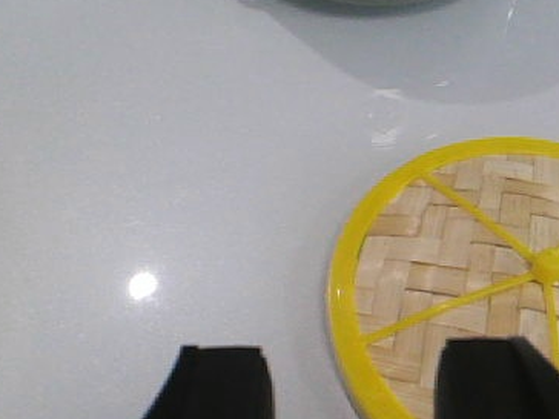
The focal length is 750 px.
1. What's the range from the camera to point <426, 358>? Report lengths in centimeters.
36.6
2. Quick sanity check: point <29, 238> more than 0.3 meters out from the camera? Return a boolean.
True
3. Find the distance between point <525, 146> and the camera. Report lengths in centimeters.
44.8
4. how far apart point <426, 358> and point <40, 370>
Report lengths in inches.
7.7
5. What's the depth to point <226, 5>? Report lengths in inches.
22.2
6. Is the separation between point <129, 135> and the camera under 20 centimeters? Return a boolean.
False
